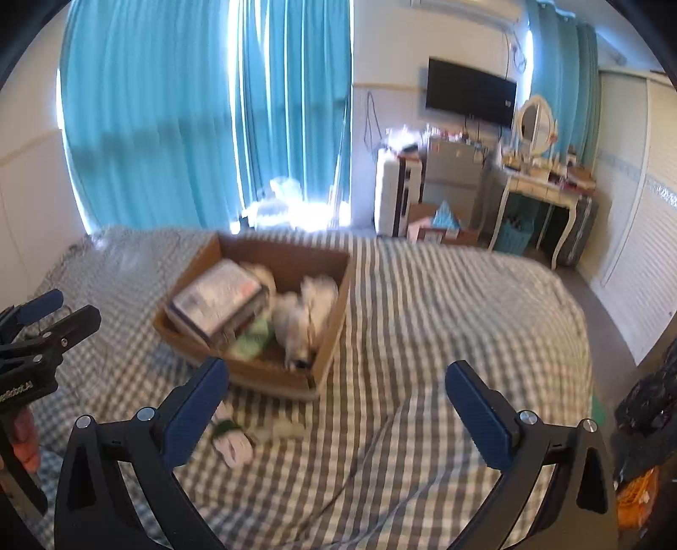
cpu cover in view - N.
